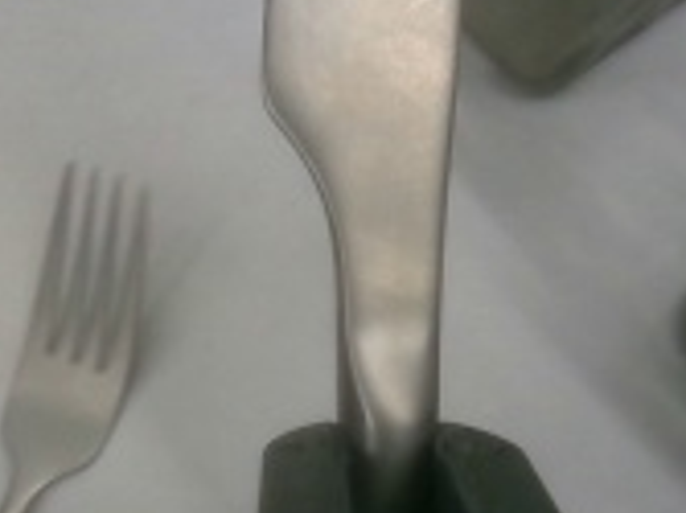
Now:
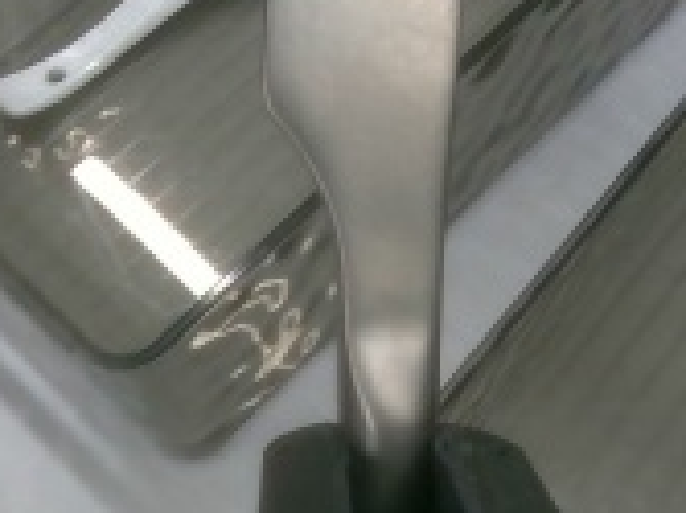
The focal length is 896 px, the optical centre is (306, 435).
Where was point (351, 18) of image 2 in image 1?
moved
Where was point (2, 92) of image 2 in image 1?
out of view
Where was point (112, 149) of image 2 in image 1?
out of view
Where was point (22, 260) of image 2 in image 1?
out of view
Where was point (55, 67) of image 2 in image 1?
out of view
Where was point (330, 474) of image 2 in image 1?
on the gripper
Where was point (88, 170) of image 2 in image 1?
out of view
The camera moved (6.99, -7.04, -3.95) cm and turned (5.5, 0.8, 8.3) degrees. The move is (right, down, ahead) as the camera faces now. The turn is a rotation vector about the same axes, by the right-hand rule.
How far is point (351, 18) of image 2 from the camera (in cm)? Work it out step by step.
In image 1: it moved, so can't triangulate
Depth ≈ 7.9 cm
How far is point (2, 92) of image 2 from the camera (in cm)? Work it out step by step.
In image 1: out of view, so can't triangulate
Depth ≈ 27.6 cm
